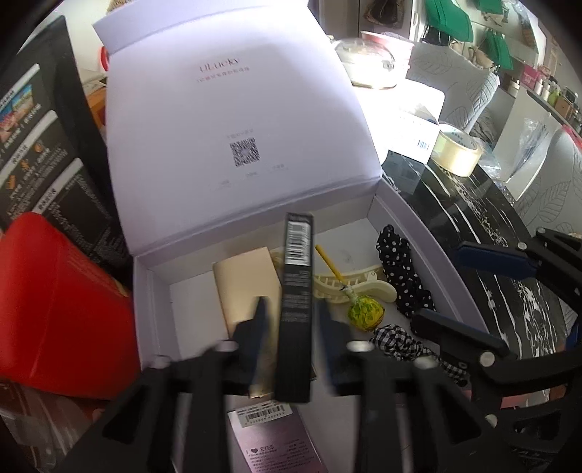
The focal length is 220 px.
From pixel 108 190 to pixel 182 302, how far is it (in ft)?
0.40

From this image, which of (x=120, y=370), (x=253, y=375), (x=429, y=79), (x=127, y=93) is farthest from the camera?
(x=429, y=79)

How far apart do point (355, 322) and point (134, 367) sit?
0.16 metres

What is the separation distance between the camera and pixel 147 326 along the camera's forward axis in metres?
0.13

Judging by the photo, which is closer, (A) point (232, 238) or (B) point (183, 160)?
(B) point (183, 160)

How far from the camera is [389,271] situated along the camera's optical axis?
0.17 metres

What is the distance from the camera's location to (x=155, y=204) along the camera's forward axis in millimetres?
143

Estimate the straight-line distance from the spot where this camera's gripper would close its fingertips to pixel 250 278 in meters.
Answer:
0.03

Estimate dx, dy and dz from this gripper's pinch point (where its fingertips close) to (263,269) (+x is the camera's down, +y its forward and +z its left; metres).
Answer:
(-0.019, 0.019, 0.018)

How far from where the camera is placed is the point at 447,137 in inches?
9.84

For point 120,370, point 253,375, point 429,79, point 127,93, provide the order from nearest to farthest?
point 253,375
point 120,370
point 127,93
point 429,79

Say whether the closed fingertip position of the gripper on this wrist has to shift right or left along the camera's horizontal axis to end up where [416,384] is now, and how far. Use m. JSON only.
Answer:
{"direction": "right", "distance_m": 0.042}

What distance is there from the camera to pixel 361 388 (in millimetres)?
59

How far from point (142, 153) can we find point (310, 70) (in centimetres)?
15.7

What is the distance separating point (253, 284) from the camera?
144mm

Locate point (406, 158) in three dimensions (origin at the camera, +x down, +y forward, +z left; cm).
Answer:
(-13.5, 29.1, -17.9)

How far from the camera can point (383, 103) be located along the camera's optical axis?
184 mm

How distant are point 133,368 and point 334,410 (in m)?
0.15

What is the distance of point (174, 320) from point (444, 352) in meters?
0.20

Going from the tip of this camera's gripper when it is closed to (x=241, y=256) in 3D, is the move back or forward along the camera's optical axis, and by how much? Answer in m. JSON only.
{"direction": "forward", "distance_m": 0.027}

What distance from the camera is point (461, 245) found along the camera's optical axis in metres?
0.11

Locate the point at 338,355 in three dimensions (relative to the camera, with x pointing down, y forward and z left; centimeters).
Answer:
(4.1, 7.5, -1.8)

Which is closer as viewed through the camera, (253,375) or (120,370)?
(253,375)

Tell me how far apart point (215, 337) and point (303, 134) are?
17.7 cm

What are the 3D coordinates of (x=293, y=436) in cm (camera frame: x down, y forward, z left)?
(12.9, 11.0, -0.2)

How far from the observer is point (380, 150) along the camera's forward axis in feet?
0.80

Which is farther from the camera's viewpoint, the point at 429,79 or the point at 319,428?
the point at 429,79
